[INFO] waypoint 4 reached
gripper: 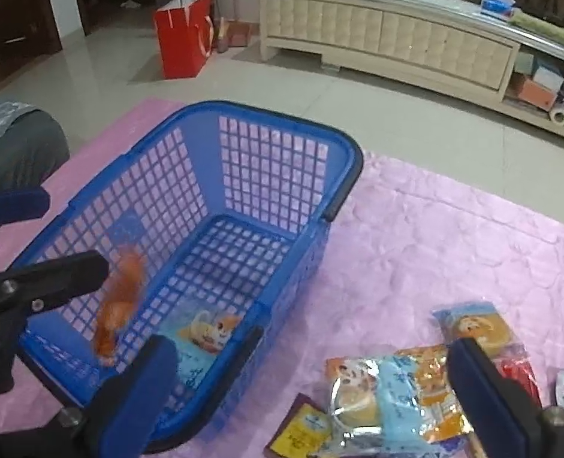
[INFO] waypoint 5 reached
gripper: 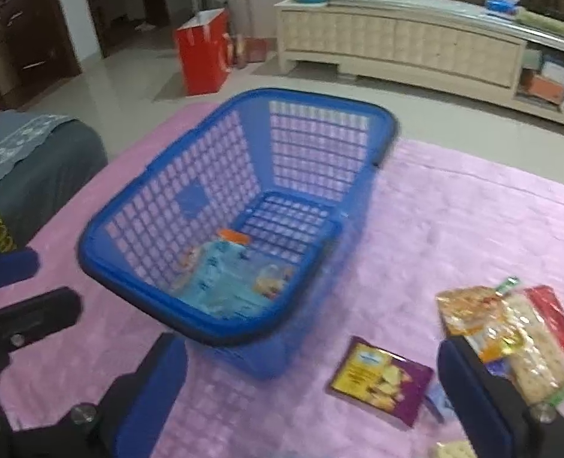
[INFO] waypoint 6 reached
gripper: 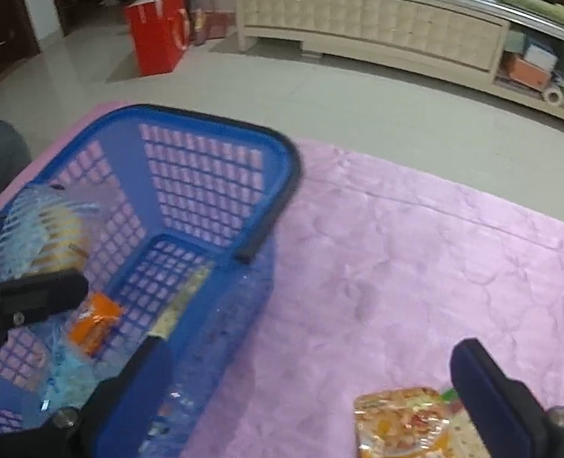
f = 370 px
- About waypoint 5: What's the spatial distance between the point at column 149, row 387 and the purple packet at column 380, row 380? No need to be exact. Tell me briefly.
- ~231mm
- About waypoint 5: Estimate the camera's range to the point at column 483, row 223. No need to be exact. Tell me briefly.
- Roughly 382mm from the viewpoint.
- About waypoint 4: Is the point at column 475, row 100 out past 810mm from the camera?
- Yep.
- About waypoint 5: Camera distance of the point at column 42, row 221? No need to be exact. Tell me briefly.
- Close to 671mm.
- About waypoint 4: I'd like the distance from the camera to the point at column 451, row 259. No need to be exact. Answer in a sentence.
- It's roughly 353mm from the lens.
